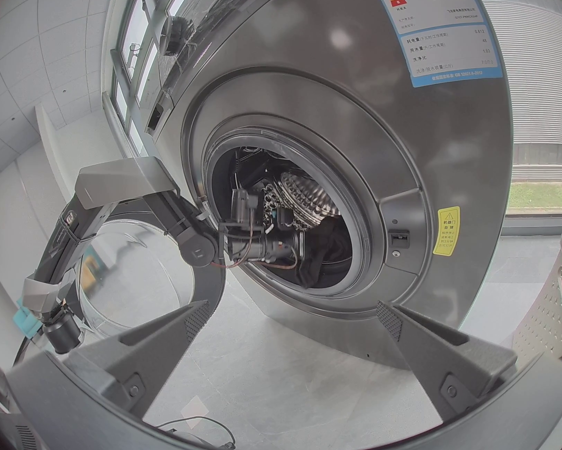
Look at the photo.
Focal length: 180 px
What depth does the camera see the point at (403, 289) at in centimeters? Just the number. 19.7
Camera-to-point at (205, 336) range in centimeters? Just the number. 71.4
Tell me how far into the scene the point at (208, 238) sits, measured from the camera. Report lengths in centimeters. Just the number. 27.0
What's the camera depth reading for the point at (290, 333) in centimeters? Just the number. 59.8
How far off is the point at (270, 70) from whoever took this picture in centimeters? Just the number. 13.1
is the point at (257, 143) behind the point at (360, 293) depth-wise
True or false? False
